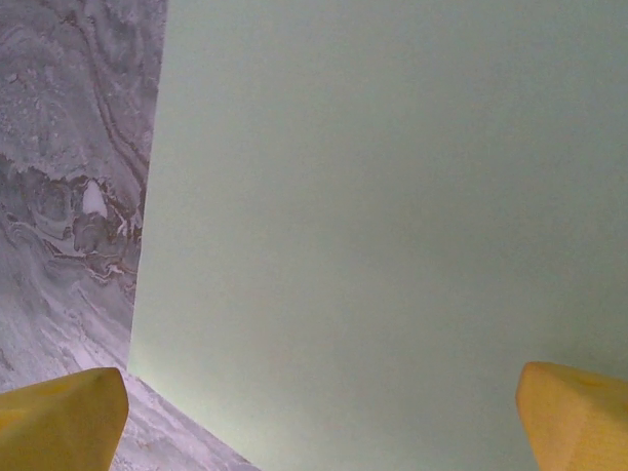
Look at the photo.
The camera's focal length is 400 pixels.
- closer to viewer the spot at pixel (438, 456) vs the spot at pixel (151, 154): The spot at pixel (438, 456).
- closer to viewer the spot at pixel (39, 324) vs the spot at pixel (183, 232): The spot at pixel (183, 232).
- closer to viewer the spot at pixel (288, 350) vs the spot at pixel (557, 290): The spot at pixel (557, 290).
